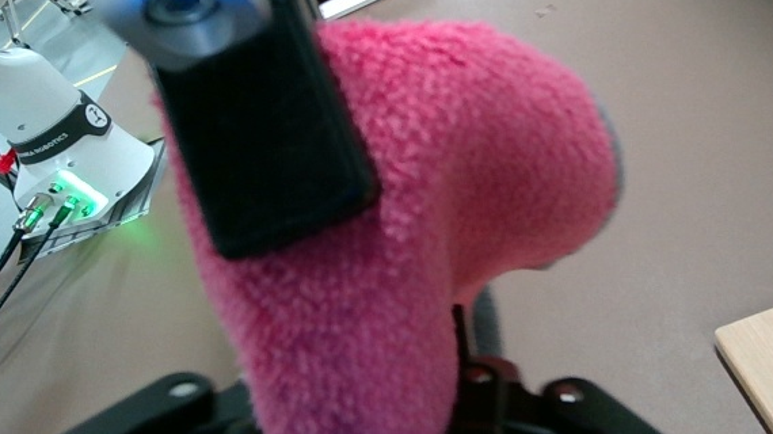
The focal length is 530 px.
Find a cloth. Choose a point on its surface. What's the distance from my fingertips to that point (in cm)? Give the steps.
Where the fingertips would meet: at (393, 334), depth ≈ 16.4 cm
Cloth: at (492, 147), depth ≈ 9.2 cm
Forward = object depth − fingertip depth = 9.2 − 16.4 = -7.2 cm
Right of the fingertips ≈ 2.2 cm
Down from the fingertips ≈ -5.9 cm
Straight-line distance = √(forward² + right² + down²) = √((-7.2)² + 2.2² + (-5.9)²) = 9.6 cm
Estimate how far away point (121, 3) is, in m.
0.072
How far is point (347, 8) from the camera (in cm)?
98.5
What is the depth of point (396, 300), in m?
0.083
